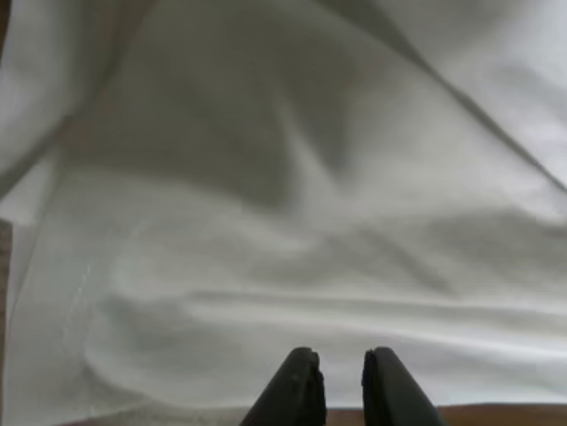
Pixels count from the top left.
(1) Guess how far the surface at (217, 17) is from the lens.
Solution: 11.3 cm
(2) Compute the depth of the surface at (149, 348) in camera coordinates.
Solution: 14.5 cm
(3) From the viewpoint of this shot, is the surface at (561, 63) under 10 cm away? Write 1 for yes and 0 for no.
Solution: 0
